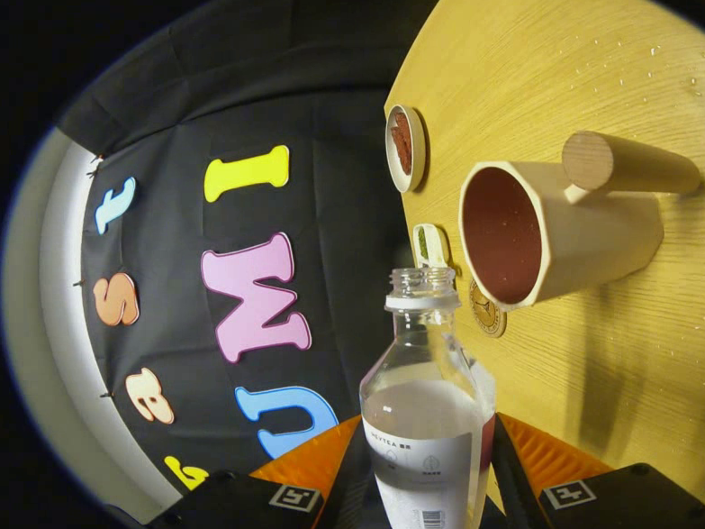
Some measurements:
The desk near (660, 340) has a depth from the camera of ten centimetres.
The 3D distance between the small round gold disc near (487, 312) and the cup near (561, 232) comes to thirty-one centimetres.
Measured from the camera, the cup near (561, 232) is nine centimetres away.
